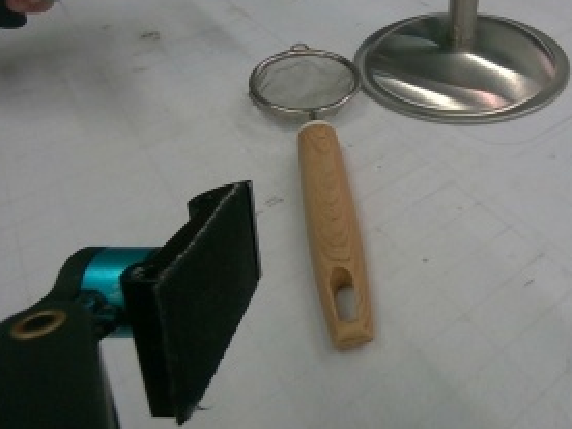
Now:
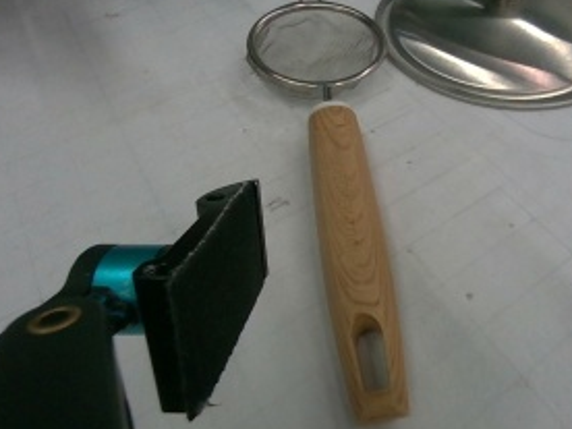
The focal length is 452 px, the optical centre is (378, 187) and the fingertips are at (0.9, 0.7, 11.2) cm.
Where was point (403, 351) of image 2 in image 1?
[370, 297]
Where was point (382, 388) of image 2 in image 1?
[352, 318]
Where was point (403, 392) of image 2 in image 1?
[369, 322]
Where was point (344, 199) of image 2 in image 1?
[324, 189]
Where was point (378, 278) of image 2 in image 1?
[350, 244]
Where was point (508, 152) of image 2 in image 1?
[459, 155]
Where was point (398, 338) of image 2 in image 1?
[367, 288]
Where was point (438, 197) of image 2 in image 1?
[402, 191]
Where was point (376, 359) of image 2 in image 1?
[349, 305]
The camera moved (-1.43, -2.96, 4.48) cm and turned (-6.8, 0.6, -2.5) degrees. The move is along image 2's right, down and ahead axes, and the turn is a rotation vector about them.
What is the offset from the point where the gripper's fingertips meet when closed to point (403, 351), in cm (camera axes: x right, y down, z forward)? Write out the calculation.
In image 1: (370, 297)
Lens distortion: small
With the camera's turn undone = (370, 297) rotated by (6.8, -0.6, 2.5) degrees = (362, 241)
Shift in y = 241 - 351 = -110 px
Pixels from centre = 241 - 187 = 54 px
Depth = (focal length * move down - pixels from centre * move ahead) / shift = (452 * (-2.96) - 54 * 4.48) / (-110) = (-1337.92 - 241.92) / (-110) = -1579.84 / (-110) = 14.4 cm
Right of the camera = (x - centre x) * depth / focal length = (403 - 378) * 14.4 / 452 = 0.8 cm
Down from the camera = (y - centre y) * depth / focal length = (351 - 187) * 14.4 / 452 = 5.2 cm
From the fingertips = (right, down, depth) - fingertips = (0.8, 5.2, 14.4) - (0.9, 0.7, 11.2) = (-0.1, 4.5, 3.2) cm
Would closing now pinch that exact spot? no
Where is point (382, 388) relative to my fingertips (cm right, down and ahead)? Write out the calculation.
In image 1: (352, 318)
Lens distortion: small
With the camera's turn undone = (352, 318) rotated by (6.8, -0.6, 2.5) degrees = (344, 260)
Shift in y = 260 - 388 = -128 px
Pixels from centre = 260 - 187 = 73 px
Depth = (focal length * move down - pixels from centre * move ahead) / shift = (452 * (-2.96) - 73 * 4.48) / (-128) = (-1337.92 - 327.04) / (-128) = -1664.96 / (-128) = 13.0 cm
Right of the camera = (x - centre x) * depth / focal length = (382 - 378) * 13.0 / 452 = 0.1 cm
Down from the camera = (y - centre y) * depth / focal length = (388 - 187) * 13.0 / 452 = 5.8 cm
From the fingertips = (right, down, depth) - fingertips = (0.1, 5.8, 13.0) - (0.9, 0.7, 11.2) = (-0.8, 5.1, 1.8) cm
Would closing now pinch that exact spot? no
